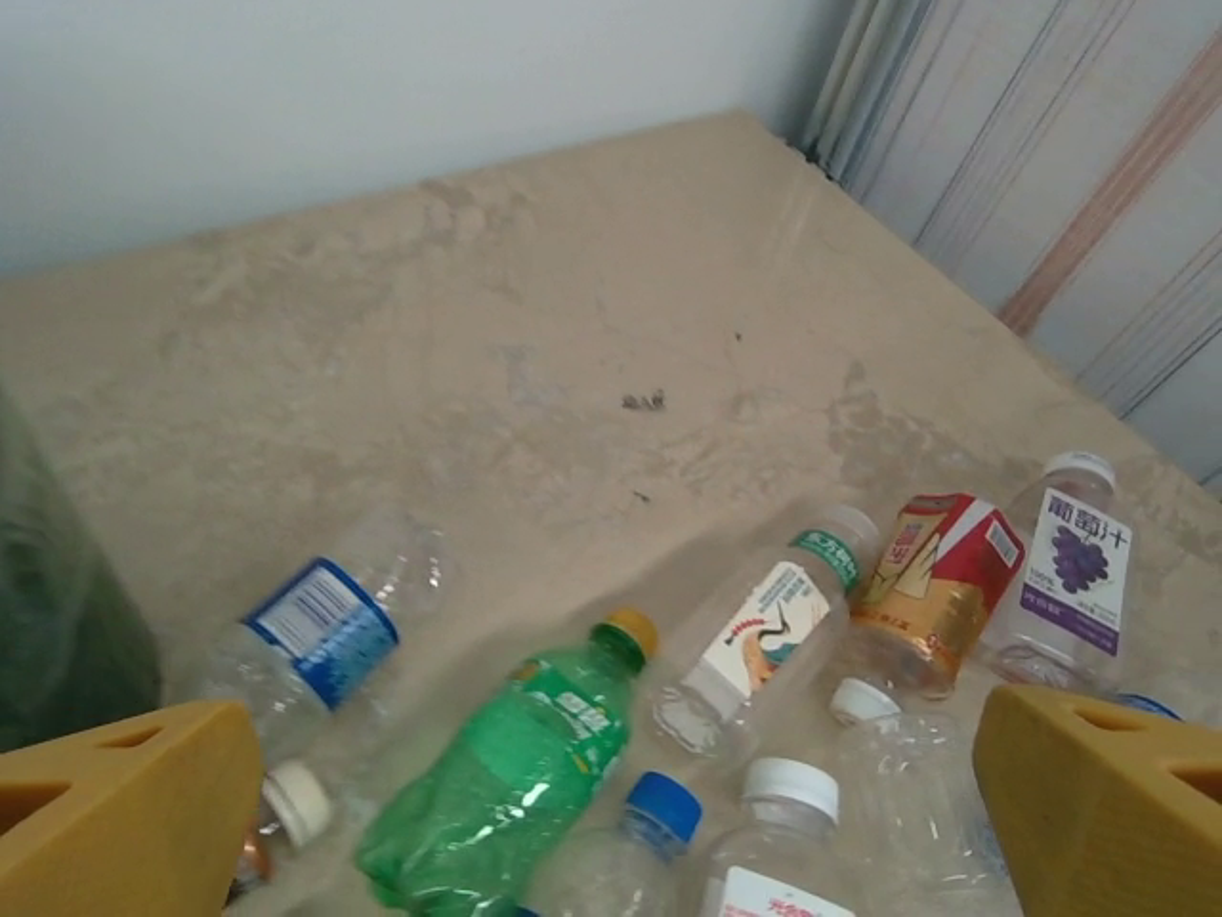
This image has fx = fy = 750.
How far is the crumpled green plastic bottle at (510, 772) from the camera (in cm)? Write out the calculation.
Real size ≈ 5.8 cm
Edges: (462, 726), (568, 827)
Size in pixels = √((568 - 462)² + (827 - 726)²) = 146 px
Distance = focal length · real size / size in pixels = 750 · 5.8 / 146 = 29.8 cm
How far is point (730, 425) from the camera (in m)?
0.482
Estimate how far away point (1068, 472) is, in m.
0.455
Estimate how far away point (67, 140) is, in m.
0.443
